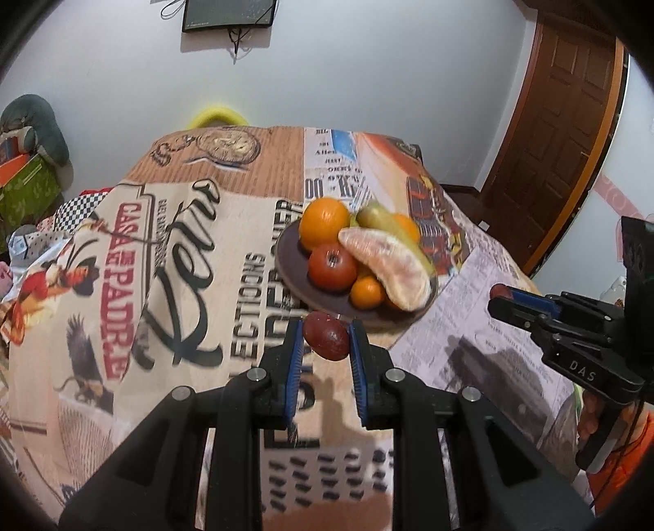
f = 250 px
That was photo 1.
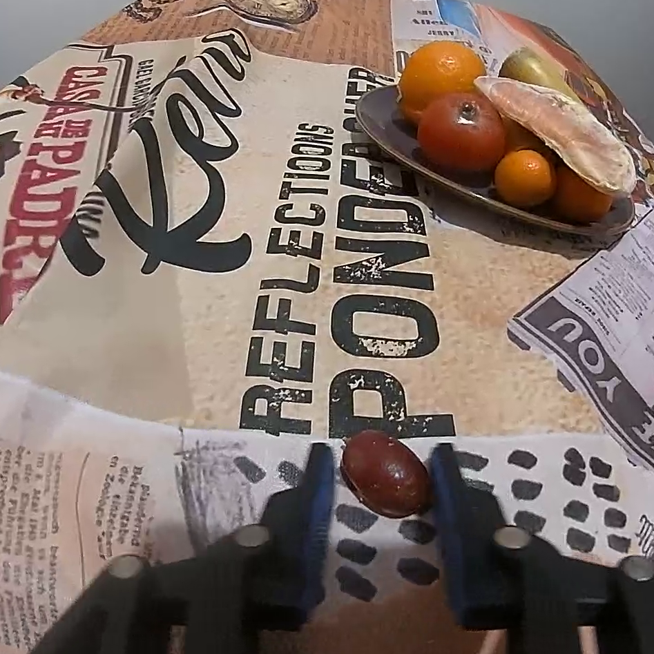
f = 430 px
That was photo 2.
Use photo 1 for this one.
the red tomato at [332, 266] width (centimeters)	5
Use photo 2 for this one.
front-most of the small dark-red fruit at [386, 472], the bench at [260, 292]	small dark-red fruit
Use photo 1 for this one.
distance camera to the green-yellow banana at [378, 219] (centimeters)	25
